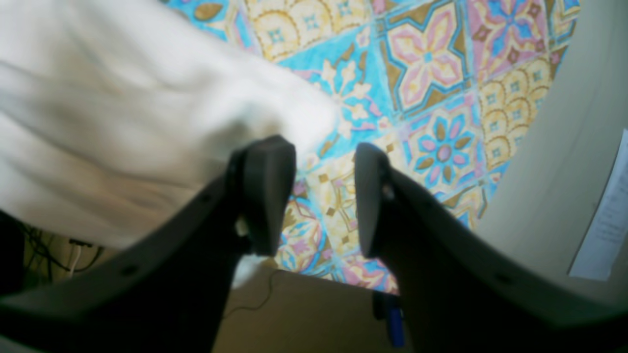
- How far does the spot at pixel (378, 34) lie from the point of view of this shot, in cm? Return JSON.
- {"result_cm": 21.4}
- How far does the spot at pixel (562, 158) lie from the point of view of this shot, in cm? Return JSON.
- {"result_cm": 31.8}
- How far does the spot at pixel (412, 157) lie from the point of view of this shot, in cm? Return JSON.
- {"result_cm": 25.3}
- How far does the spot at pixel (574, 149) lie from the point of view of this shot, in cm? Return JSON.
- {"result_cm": 32.1}
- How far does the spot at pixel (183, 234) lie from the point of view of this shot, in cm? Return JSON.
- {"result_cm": 6.8}
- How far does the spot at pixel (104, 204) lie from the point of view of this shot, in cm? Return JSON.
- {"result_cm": 16.8}
